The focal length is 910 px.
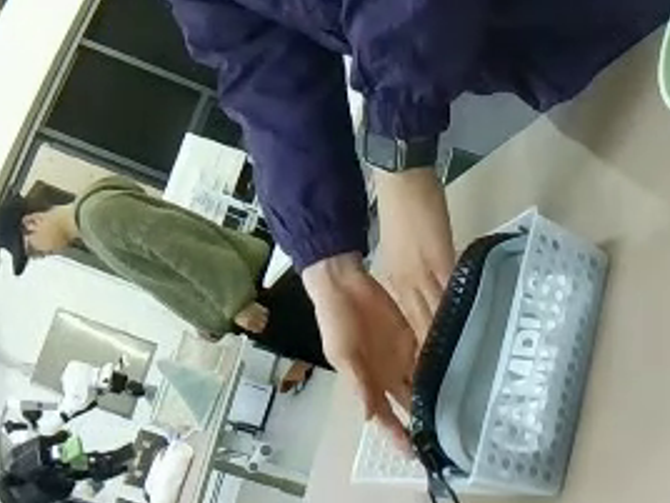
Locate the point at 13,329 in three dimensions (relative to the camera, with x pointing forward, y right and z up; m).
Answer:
(5.901, -2.201, -0.515)

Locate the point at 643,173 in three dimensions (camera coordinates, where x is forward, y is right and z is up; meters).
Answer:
(0.664, 0.236, 0.061)

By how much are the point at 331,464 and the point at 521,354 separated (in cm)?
64.1

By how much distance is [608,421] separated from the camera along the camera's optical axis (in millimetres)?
587

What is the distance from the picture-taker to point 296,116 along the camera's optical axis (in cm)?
91.8

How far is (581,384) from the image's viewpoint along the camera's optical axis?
63.8cm

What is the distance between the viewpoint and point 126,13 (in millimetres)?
6139

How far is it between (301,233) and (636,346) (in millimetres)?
402

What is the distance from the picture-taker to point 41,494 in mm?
1131

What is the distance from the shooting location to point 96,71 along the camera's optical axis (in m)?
6.168

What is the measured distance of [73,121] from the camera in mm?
6194

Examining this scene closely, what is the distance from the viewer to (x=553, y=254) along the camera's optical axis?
0.652 meters

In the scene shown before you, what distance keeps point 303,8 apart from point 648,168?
0.358 metres

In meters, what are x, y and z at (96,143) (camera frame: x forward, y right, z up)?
(6.223, -1.696, 0.757)

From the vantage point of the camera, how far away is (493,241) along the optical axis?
0.666 meters
